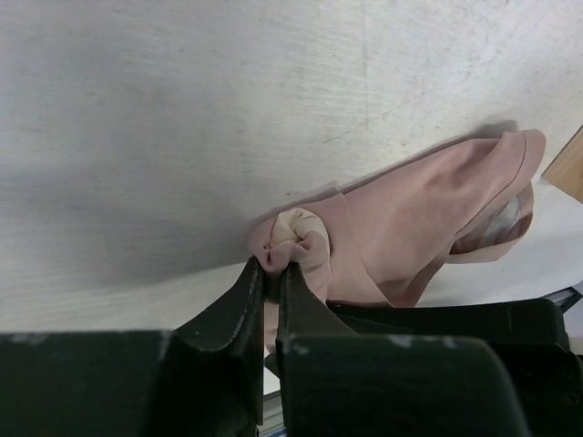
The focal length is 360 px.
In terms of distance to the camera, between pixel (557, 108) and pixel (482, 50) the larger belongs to pixel (557, 108).
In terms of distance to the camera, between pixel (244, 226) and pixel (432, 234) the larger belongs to pixel (432, 234).
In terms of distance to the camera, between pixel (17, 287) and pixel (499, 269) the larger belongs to pixel (499, 269).
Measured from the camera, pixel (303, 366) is 0.03 m away.
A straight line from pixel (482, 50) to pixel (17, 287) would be 0.18 m long.
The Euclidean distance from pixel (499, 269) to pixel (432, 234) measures 0.20 m.
